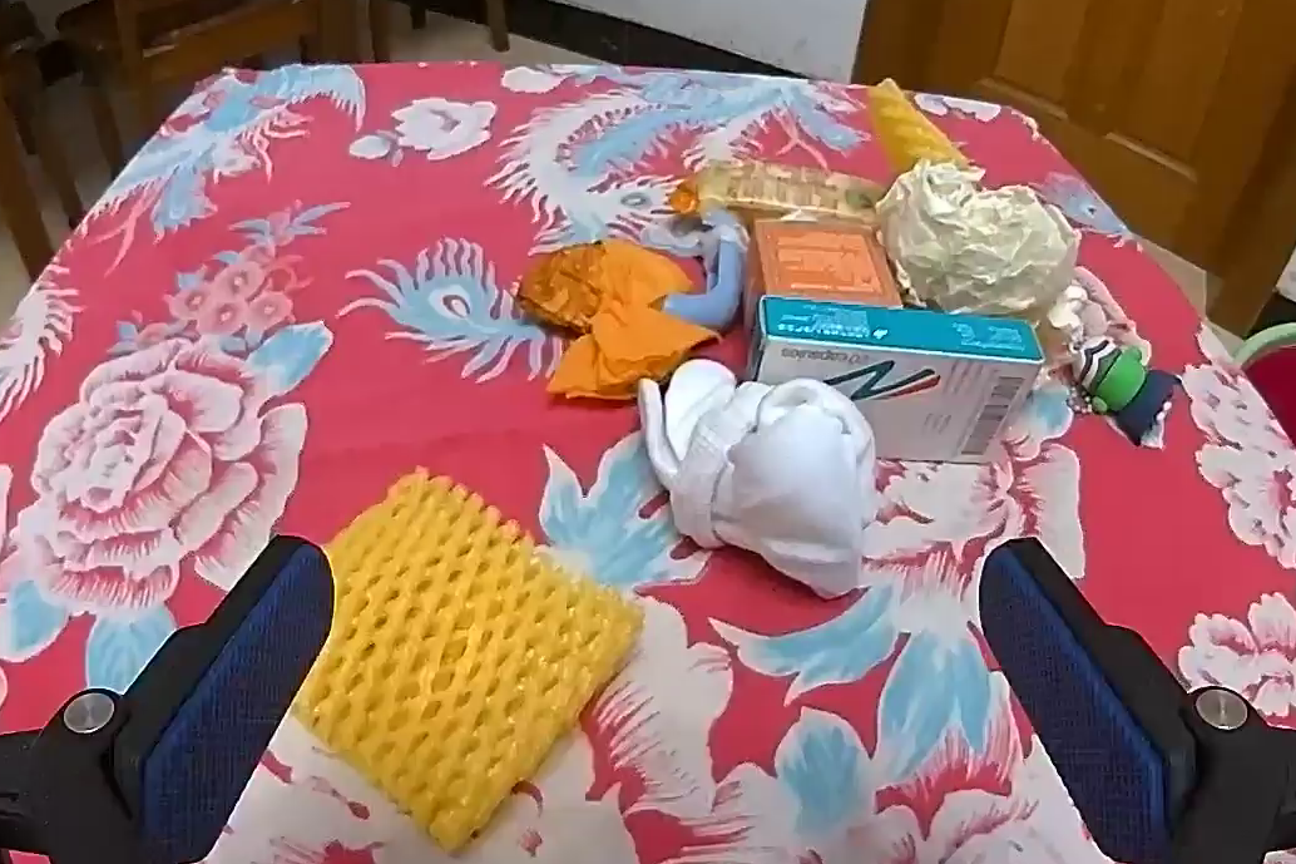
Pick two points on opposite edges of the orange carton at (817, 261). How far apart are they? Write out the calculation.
Real span ≈ 4.7 cm
Endpoints: (751, 260), (888, 264)
Apparent span = √((888 - 751)² + (264 - 260)²) = 137 px
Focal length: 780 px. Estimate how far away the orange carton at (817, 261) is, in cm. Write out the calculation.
Depth = focal length · real span / apparent span = 780 · 4.7 / 137 = 26.8 cm
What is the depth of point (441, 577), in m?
0.18
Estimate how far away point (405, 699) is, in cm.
15.9
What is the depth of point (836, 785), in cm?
16.3
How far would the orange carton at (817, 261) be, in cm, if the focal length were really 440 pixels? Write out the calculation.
Depth = focal length · real span / apparent span = 440 · 4.7 / 137 = 15.1 cm
